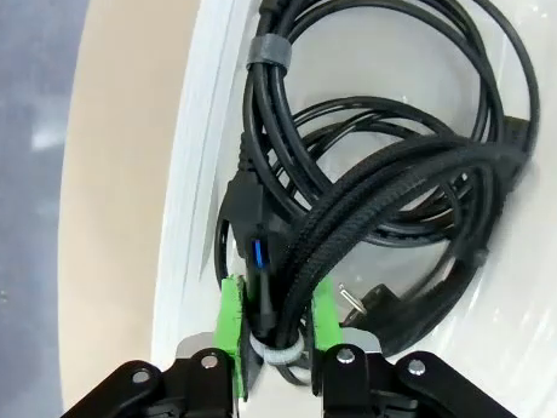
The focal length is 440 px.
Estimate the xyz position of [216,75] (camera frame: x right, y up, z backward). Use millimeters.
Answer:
(-20, 42, -132)

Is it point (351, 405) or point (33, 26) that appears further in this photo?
point (33, 26)

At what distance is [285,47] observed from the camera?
7.12 inches

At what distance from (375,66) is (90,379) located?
1.007 feet

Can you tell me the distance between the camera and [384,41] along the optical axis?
0.232 m

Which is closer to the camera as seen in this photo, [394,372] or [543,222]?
[394,372]

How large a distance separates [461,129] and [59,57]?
1.111m

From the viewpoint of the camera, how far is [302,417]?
12.84 inches

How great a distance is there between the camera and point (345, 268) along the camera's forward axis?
0.271m

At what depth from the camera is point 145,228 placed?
269mm

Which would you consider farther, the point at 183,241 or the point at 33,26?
the point at 33,26

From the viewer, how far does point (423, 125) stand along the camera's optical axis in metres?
0.238

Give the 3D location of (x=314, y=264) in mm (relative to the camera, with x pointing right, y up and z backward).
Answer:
(11, -17, -132)

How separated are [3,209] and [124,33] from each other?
1.199 m

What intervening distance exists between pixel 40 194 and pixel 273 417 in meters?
1.093

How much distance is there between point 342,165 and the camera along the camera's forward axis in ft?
0.826

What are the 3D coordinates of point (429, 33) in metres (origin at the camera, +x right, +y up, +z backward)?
(0.088, 0.101, -0.231)

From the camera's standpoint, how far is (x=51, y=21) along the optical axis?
100.0 centimetres

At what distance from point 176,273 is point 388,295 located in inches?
5.70

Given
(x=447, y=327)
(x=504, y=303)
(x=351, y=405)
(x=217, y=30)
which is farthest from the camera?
(x=447, y=327)

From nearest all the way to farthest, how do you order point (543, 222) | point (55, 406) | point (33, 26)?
1. point (543, 222)
2. point (33, 26)
3. point (55, 406)

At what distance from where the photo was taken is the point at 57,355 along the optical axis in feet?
4.360

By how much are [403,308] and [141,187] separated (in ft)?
0.564
